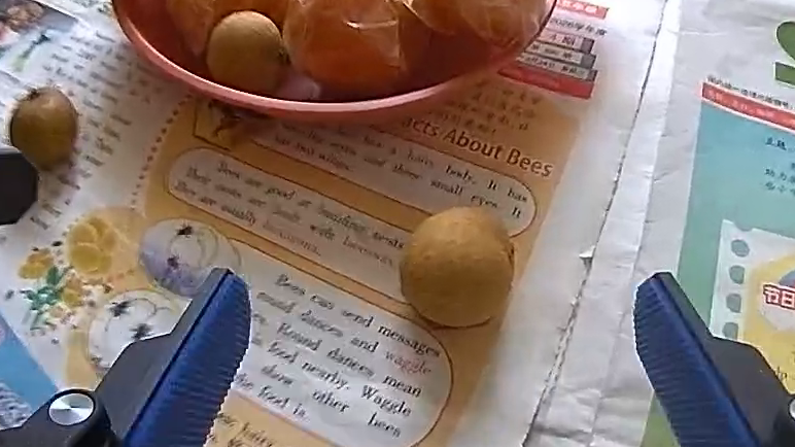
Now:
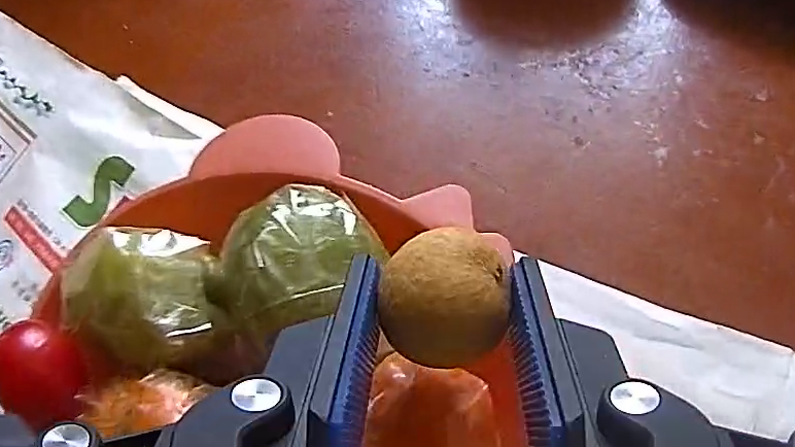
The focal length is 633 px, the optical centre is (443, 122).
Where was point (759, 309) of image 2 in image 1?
out of view
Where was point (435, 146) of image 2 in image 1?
out of view
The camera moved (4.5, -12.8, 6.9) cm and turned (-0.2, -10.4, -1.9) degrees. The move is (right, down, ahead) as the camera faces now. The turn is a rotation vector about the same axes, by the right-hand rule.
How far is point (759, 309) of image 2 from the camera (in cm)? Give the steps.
Same point in image 1: out of view, so can't triangulate
Depth by eye ≈ 16.3 cm
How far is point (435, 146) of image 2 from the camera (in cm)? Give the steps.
Same point in image 1: out of view, so can't triangulate
Depth by eye ≈ 21.6 cm
